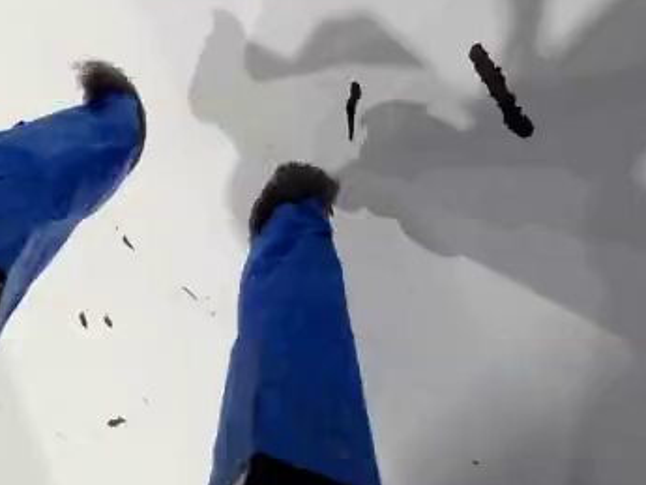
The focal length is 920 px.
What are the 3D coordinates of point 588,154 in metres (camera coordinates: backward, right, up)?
(-0.139, 0.039, 0.013)

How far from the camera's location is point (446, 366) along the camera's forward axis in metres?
0.165

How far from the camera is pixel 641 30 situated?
12.9 centimetres

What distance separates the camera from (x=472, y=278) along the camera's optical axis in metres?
0.156

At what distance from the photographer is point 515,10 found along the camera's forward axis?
0.138 metres

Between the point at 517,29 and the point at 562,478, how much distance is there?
75 millimetres

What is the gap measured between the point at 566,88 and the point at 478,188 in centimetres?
2.1

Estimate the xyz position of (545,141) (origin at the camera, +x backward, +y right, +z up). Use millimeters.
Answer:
(-142, 33, 15)

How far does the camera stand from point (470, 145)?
0.149m

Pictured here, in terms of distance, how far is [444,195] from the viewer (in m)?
0.154

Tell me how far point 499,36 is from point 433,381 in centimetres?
6.2

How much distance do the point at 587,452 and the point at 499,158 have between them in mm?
51

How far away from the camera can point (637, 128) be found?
133 millimetres

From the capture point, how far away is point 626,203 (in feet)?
0.451

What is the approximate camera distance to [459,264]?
157mm

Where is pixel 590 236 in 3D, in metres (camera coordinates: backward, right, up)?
(-0.142, 0.040, 0.001)

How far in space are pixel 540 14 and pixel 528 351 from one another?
0.177 ft
